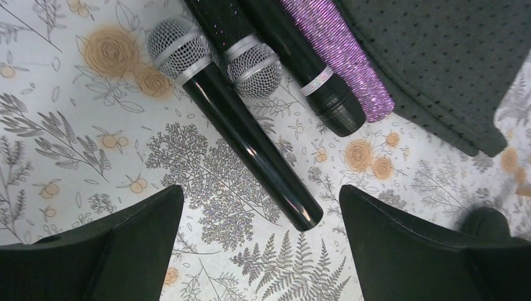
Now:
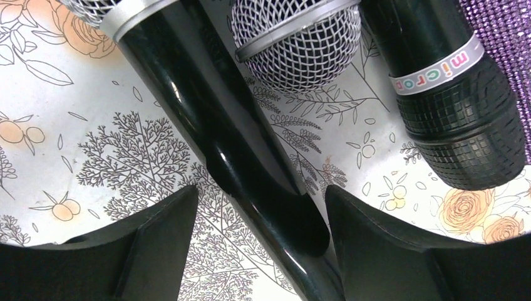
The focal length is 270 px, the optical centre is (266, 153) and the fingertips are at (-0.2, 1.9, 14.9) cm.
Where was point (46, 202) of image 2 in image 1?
[127, 182]
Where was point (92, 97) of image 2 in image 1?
[154, 117]
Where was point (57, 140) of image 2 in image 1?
[135, 143]
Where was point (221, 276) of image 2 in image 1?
[233, 218]
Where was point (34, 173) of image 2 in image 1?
[121, 164]
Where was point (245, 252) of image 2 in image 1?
[245, 199]
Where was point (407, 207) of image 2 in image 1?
[328, 159]
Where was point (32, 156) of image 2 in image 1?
[120, 154]
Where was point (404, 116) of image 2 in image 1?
[310, 105]
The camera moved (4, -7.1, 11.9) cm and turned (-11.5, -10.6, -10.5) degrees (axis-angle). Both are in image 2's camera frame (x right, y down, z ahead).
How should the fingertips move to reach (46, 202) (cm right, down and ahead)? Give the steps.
Match in image 1: (127, 182)
Lens distortion: small
With the camera's turn undone = (127, 182) rotated by (11.5, 10.6, 10.5) degrees = (187, 108)
Shift in x = 187 − 46 = 141 px
Pixels from centre = 187 − 266 = -79 px
Depth = (focal length × move right − pixels from centre × move ahead) ÷ shift = (270 × 4 − (-79) × 11.9) ÷ 141 = (1080 − (-940.1)) ÷ 141 = 2020.1 ÷ 141 = 14.3 cm
Right of the camera ≈ -11.8 cm
Down from the camera ≈ 2.7 cm
From the fingertips = (right, down, depth) − fingertips = (-11.8, 2.7, 14.3) − (-0.2, 1.9, 14.9) = (-11.6, 0.8, -0.6) cm
Is that point where the fingertips would close? no
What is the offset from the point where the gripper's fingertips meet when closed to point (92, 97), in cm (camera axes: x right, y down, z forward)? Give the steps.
Match in image 1: (154, 117)
Lens distortion: small
With the camera's turn undone = (154, 117) rotated by (11.5, 10.6, 10.5) degrees = (218, 48)
Shift in x = 218 − 92 = 126 px
Pixels from centre = 218 − 266 = -48 px
Depth = (focal length × move right − pixels from centre × move ahead) ÷ shift = (270 × 4 − (-48) × 11.9) ÷ 126 = (1080 − (-571.2)) ÷ 126 = 1651.2 ÷ 126 = 13.1 cm
Right of the camera = (x − centre x) × depth ÷ focal length = (92 − 266) × 13.1 ÷ 270 = -8.4 cm
Down from the camera = (y − centre y) × depth ÷ focal length = (97 − 153) × 13.1 ÷ 270 = -2.7 cm
From the fingertips = (right, down, depth) − fingertips = (-8.4, -2.7, 13.1) − (-0.2, 1.9, 14.9) = (-8.2, -4.6, -1.8) cm
Is that point where the fingertips would close? no
